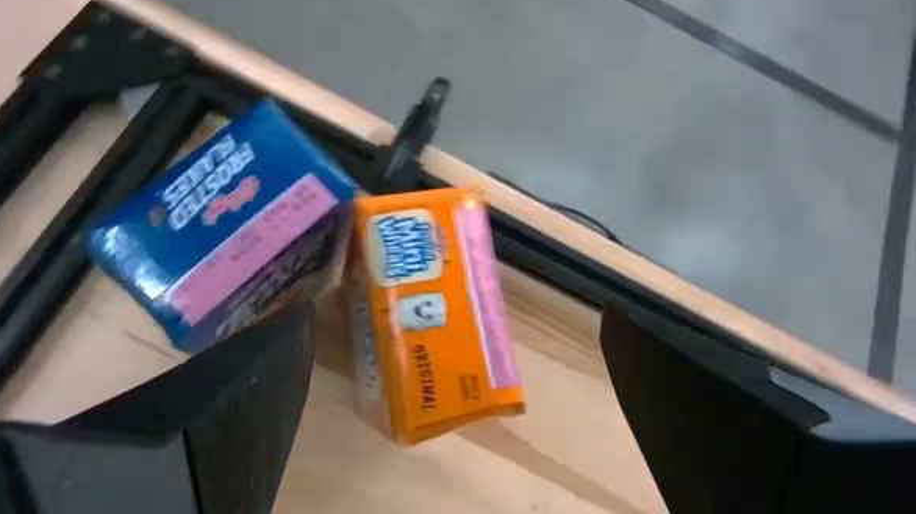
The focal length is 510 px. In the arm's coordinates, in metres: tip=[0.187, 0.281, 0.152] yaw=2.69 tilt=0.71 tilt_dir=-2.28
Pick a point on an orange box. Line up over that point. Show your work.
Orange box: pixel (435, 372)
Spot straight below the gripper: (427, 347)
Error right in the picture ~ 0.003 m
Error up in the picture ~ -0.007 m
Picture right, in the arm's axes = (cos(yaw), sin(yaw)) = (cos(2.69), sin(2.69)) = (-0.900, 0.436)
Picture up, in the arm's axes = (-sin(yaw), cos(yaw)) = (-0.436, -0.900)
Move = error right * picture right + error up * picture up = 0.003 * (-0.900, 0.436) + (-0.007) * (-0.436, -0.900) = (0.000, 0.008) m
New position = tip + move = (0.187, 0.281) + (0.000, 0.008) = (0.187, 0.289) m
Distance to move = sqrt(0.000**2 + 0.008**2) = 0.008 m
Lined up before the move (within 0.02 m)? 0.008 < 0.02, so yes
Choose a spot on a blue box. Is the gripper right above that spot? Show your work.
Blue box: pixel (222, 241)
Spot straight below the gripper: (427, 347)
Error right in the picture ~ -0.058 m
Error up in the picture ~ 0.028 m
Picture right, in the arm's axes = (cos(yaw), sin(yaw)) = (cos(2.69), sin(2.69)) = (-0.900, 0.436)
Picture up, in the arm's axes = (-sin(yaw), cos(yaw)) = (-0.436, -0.900)
Move = error right * picture right + error up * picture up = -0.058 * (-0.900, 0.436) + 0.028 * (-0.436, -0.900) = (0.040, -0.050) m
New position = tip + move = (0.187, 0.281) + (0.040, -0.050) = (0.227, 0.231) m
Distance to move = sqrt(0.040**2 + (-0.050)**2) = 0.064 m
Lined up (within 0.02 m)? 0.064 >= 0.02, so no
